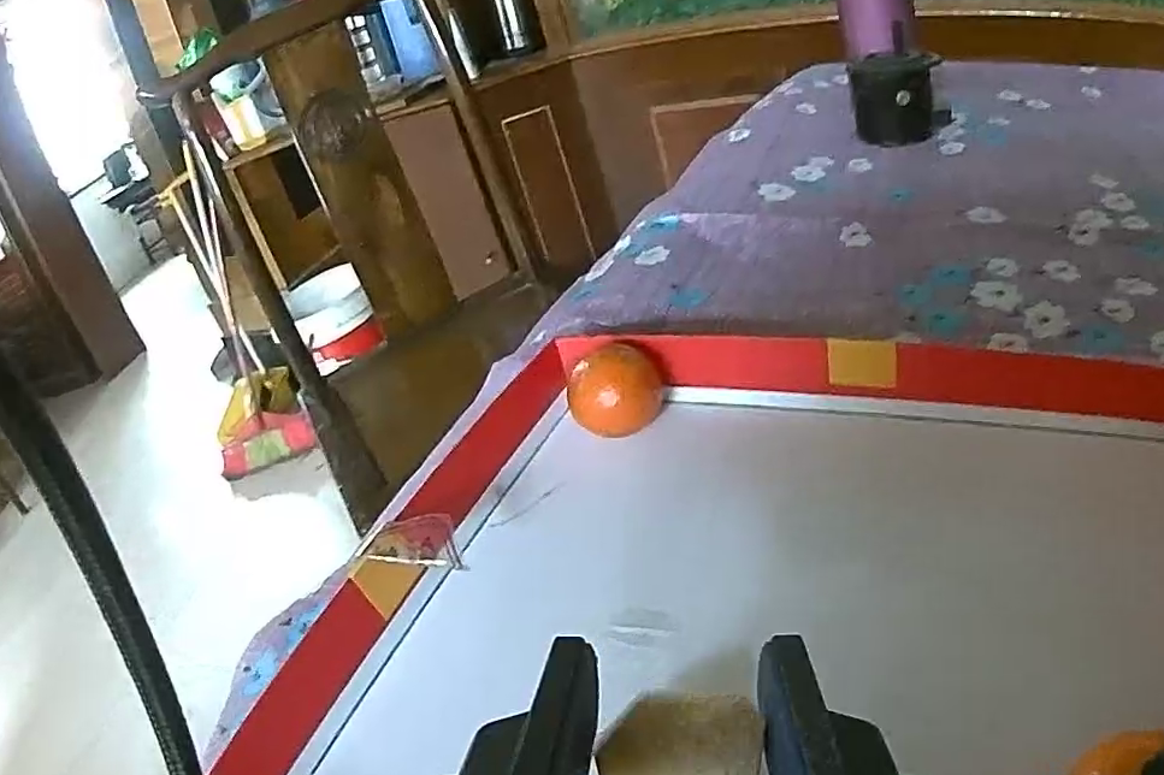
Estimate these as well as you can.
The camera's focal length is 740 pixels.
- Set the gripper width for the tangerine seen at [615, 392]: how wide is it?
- Measured across, the tangerine seen at [615, 392] comes to 3.4 cm.
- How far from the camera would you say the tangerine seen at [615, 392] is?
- The tangerine seen at [615, 392] appears at a camera distance of 26.0 cm.
